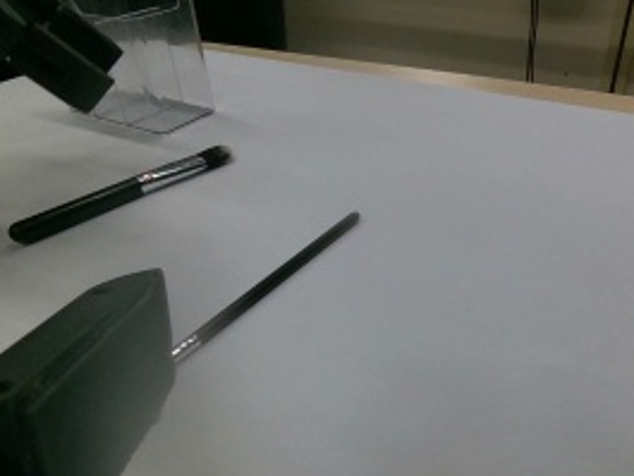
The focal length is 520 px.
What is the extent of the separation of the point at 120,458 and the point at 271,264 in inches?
7.42

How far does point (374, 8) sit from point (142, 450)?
1598mm

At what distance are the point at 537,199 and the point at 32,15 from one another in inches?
12.19

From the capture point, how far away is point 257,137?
39.9 cm

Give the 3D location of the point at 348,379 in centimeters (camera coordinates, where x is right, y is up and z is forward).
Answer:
(1.2, -5.4, 19.7)

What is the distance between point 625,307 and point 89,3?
42.8 cm

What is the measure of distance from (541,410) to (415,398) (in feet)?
0.146

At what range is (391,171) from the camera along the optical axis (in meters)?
0.333

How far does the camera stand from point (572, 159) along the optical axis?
0.322 metres

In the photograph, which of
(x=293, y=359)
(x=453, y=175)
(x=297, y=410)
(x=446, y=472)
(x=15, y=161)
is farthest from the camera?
(x=15, y=161)

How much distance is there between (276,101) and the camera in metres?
0.460

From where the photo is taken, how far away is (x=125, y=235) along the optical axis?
0.301m

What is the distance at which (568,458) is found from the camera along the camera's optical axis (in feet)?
0.514

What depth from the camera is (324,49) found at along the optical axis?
173.0 cm

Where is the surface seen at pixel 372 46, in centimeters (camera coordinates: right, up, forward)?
(17.7, 60.0, 163.7)

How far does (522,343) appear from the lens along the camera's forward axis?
0.200 metres

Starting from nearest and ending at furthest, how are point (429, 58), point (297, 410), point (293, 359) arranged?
1. point (297, 410)
2. point (293, 359)
3. point (429, 58)

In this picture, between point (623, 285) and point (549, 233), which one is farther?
point (549, 233)

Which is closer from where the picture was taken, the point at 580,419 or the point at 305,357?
the point at 580,419

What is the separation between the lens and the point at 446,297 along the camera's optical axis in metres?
0.228

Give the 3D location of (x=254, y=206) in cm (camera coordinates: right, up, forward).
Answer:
(-3.6, 1.8, 31.3)

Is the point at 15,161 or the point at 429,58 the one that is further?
the point at 429,58

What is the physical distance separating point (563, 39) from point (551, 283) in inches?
53.05
